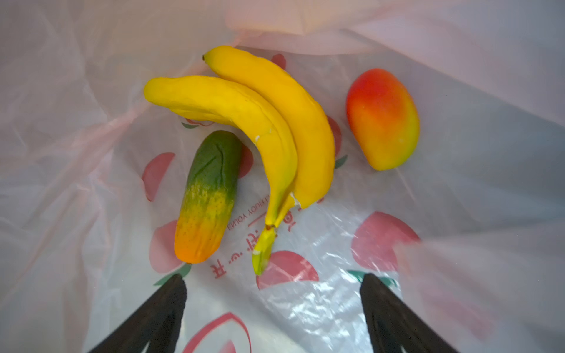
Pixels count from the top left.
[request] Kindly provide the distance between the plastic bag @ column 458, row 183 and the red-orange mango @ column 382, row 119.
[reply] 8.9 cm
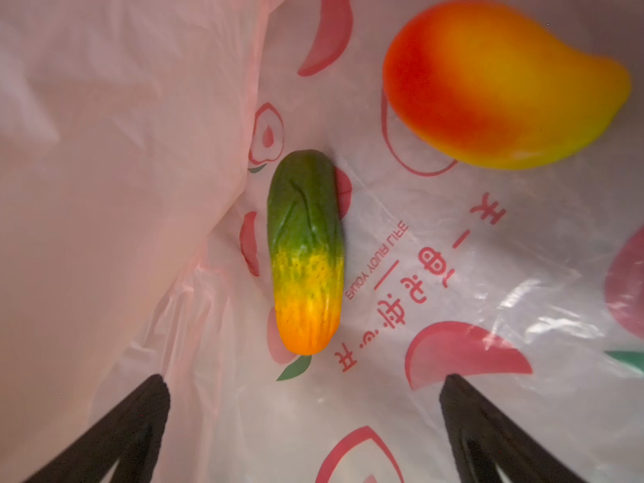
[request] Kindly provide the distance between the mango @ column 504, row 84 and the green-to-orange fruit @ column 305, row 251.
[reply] 11.7 cm
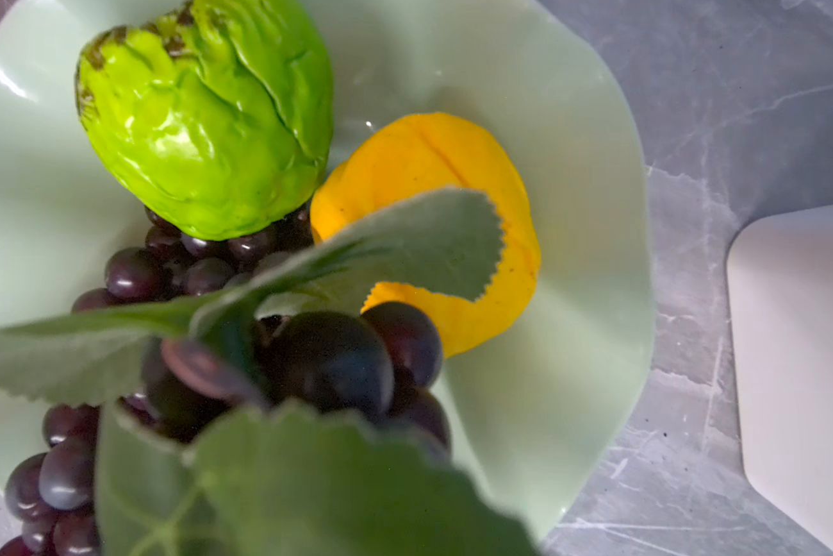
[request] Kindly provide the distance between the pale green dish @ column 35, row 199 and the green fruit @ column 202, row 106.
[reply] 8.2 cm
